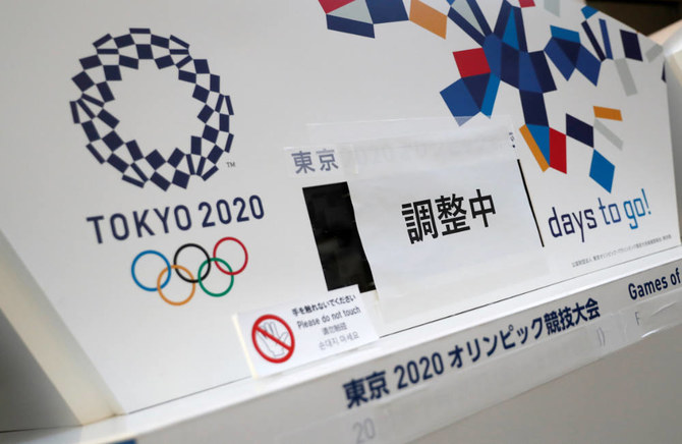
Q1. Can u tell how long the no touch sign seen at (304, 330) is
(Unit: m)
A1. 0.20

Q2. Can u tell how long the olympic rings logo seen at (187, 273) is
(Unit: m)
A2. 0.18

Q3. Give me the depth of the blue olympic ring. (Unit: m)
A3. 1.45

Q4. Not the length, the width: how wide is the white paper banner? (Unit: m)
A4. 0.32

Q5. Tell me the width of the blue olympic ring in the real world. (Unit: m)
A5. 0.06

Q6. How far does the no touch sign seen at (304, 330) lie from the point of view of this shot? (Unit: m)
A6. 1.48

